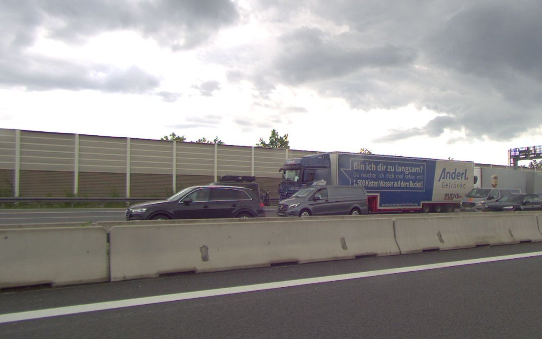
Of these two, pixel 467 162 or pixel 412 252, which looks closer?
pixel 412 252

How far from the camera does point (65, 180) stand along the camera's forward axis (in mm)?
33026

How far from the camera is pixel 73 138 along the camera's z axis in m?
33.5

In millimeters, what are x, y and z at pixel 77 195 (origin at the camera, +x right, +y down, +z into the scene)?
(-13851, 1792, 28815)

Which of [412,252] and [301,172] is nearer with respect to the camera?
[412,252]

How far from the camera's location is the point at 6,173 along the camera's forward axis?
31.2m

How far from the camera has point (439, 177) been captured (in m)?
29.1

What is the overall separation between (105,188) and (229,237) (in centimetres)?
3037

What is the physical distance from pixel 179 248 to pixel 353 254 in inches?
144

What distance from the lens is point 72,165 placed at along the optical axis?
3343cm

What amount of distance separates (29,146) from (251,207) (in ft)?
83.7

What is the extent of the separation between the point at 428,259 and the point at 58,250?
6.68 metres

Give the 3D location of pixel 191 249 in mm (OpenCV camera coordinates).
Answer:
(-1338, 1315, 6675)

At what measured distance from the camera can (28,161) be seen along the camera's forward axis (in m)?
32.1

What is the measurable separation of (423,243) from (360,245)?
77.2 inches

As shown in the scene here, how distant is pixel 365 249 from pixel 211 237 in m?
3.40

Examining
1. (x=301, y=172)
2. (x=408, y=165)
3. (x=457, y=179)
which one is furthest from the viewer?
(x=457, y=179)

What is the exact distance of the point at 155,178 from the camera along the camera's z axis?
36.2 metres

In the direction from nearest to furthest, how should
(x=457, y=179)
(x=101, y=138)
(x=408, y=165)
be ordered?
(x=408, y=165)
(x=457, y=179)
(x=101, y=138)

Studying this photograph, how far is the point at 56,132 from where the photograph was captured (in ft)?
109

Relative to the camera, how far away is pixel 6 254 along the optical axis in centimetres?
556

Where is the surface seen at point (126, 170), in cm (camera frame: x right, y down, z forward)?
(-1265, 11, 3515)

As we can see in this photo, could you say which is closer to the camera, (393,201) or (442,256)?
(442,256)
